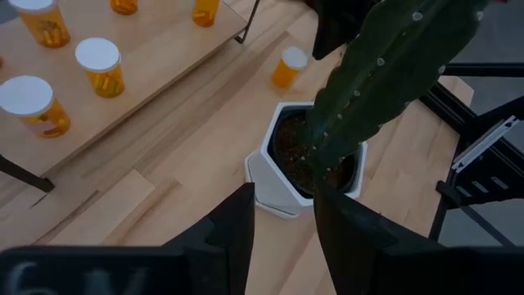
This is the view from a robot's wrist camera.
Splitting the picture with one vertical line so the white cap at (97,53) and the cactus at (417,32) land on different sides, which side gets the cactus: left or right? Right
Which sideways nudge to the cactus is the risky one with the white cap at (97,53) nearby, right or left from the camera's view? Left
